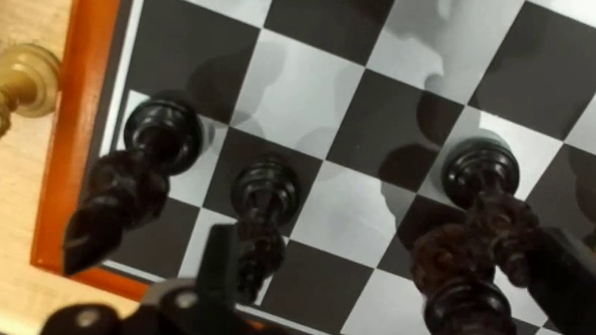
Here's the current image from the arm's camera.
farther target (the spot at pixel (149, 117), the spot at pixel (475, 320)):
the spot at pixel (149, 117)
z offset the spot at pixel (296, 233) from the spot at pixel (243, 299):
7cm
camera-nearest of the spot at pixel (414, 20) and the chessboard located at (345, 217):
the spot at pixel (414, 20)
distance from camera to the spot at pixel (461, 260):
19cm
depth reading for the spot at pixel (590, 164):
20cm
